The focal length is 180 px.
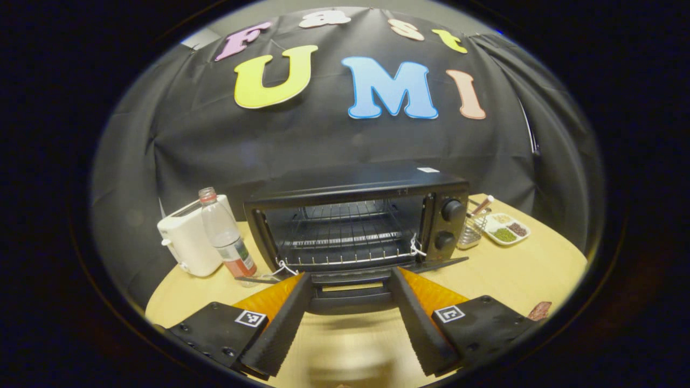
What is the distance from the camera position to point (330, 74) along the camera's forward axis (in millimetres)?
464

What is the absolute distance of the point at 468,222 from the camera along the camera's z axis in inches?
13.99

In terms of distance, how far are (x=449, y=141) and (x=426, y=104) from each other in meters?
0.19

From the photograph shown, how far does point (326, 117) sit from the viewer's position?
51.3 cm

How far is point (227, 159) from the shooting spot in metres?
0.51

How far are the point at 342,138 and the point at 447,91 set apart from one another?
53.5cm

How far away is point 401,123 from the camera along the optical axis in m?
0.54

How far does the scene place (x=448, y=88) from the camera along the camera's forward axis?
50.0cm

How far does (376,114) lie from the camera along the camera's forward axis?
0.52 meters

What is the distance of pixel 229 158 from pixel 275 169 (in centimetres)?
19.6

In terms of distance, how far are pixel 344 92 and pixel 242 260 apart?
61.9 cm

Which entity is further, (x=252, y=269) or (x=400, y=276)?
(x=252, y=269)

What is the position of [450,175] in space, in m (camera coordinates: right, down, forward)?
(0.180, -0.044, 0.255)

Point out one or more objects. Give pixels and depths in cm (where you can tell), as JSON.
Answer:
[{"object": "food", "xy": [539, 310]}, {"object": "door handle", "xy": [349, 302], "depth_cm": 12.2}, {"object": "oven", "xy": [356, 221]}, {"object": "table", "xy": [512, 275]}]

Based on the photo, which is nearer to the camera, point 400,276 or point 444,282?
point 400,276

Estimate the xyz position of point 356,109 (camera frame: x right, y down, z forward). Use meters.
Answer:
(0.038, -0.340, 0.511)

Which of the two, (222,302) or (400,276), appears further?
(222,302)

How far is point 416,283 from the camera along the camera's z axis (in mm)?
108
